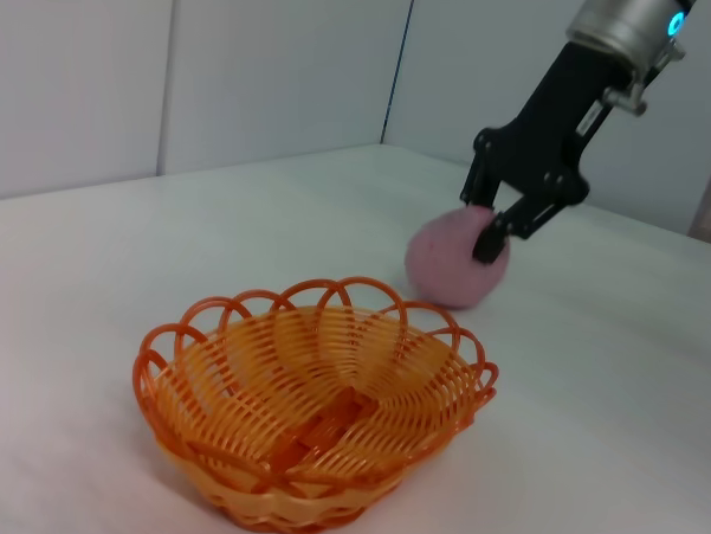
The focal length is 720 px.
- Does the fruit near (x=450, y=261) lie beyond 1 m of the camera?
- no
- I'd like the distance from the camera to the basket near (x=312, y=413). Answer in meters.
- Looks like 0.319 m.
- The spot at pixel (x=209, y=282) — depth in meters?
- I'd estimate 0.429 m.
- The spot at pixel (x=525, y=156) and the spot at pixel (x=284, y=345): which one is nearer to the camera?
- Pretty sure it's the spot at pixel (x=284, y=345).
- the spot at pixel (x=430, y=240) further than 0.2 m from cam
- yes
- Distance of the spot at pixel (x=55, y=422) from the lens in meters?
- I'd say 0.285 m.
